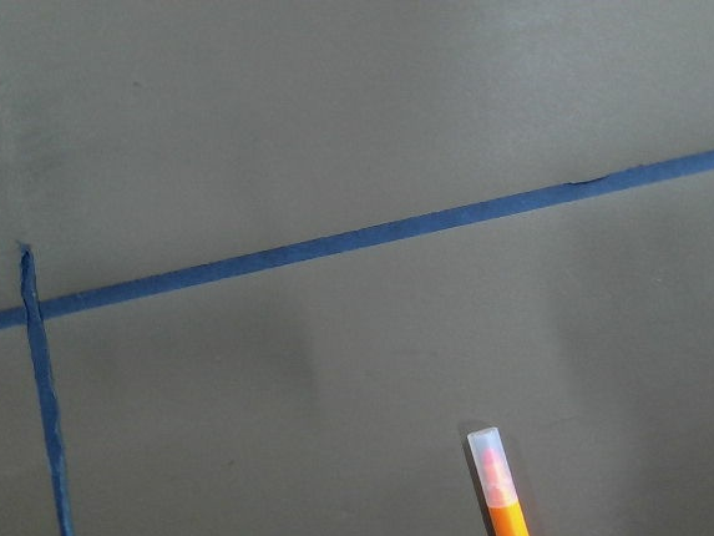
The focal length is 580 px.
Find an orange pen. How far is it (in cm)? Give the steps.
Location: (502, 504)
Edge pixels: (491, 520), (521, 511)
Size in the image = √((521 − 491)² + (520 − 511)²) = 31 px
Real size ≈ 1.6 cm
Depth = focal length × real size ÷ size in the image = 580 × 1.6 ÷ 31 = 29.9 cm
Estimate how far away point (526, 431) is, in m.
0.297
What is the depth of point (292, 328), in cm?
30.5
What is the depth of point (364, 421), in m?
0.300
